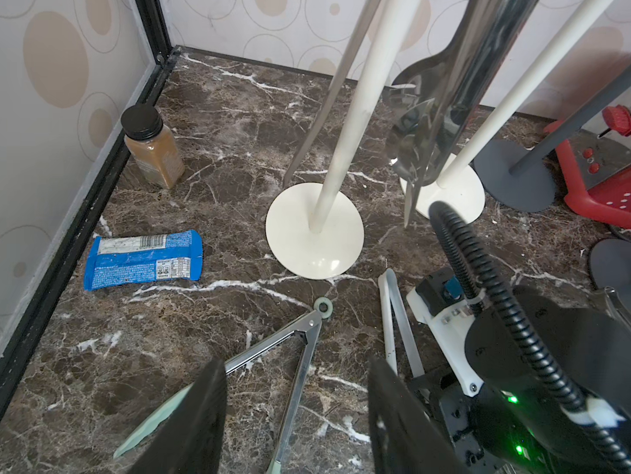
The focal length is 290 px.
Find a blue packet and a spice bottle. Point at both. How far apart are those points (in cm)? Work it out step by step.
Blue packet: pixel (164, 256), depth ≈ 35.9 cm
Spice bottle: pixel (149, 140), depth ≈ 34.0 cm
Difference in the image plane ≈ 13.0 cm
Depth difference = 35.9 − 34.0 = 1.9 cm
Distance = √(difference in the image plane² + depth difference²) = √(13.0² + 1.9²) = 13.1 cm
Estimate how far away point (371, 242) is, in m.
0.41
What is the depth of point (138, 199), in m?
0.41
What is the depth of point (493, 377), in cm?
15.6
